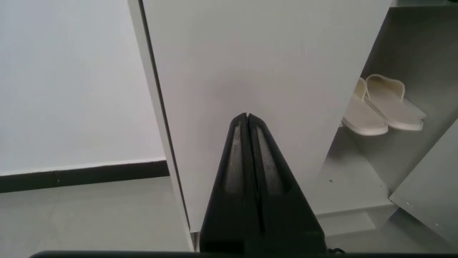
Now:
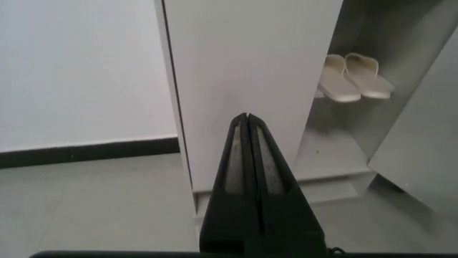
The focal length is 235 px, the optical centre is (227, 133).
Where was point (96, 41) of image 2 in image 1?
[78, 60]
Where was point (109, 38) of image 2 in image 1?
[93, 56]
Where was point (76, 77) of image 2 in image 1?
[58, 98]
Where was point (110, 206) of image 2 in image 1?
[98, 239]
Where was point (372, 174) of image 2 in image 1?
[393, 208]
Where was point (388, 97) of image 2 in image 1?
[420, 128]
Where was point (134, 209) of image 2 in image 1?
[125, 244]
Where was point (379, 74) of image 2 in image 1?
[405, 97]
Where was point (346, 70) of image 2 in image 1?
[367, 94]
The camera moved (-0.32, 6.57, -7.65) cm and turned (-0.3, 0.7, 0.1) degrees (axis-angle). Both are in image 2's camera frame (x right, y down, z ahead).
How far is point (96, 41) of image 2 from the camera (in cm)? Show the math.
Match in image 1: (78, 60)
Lens distortion: small
Corrected for the turn = (78, 60) rotated by (0.3, -0.7, -0.1) degrees = (74, 58)
Disparity in x = 74 - 96 = -22 px
Pixels from centre = 74 - 227 = -153 px
Depth = (focal length × move right - pixels from centre × move ahead) / disparity = (235 × (-0.32) - (-153) × (-7.65)) / (-22) = (-75.2 - 1170.45) / (-22) = -1245.65 / (-22) = 56.6 cm
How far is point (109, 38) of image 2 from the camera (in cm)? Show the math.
Match in image 1: (93, 56)
Lens distortion: small
Corrected for the turn = (93, 56) rotated by (0.3, -0.7, -0.1) degrees = (89, 54)
Disparity in x = 89 - 109 = -20 px
Pixels from centre = 89 - 227 = -138 px
Depth = (focal length × move right - pixels from centre × move ahead) / disparity = (235 × (-0.32) - (-138) × (-7.65)) / (-20) = (-75.2 - 1055.7) / (-20) = -1130.9 / (-20) = 56.5 cm
